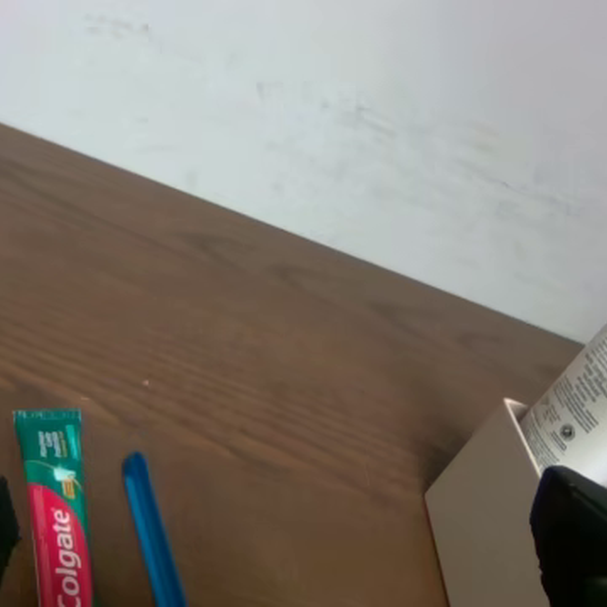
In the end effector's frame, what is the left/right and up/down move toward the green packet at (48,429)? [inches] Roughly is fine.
4 in left, 4 in down.
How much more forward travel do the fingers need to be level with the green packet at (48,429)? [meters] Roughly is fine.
0.16 m.
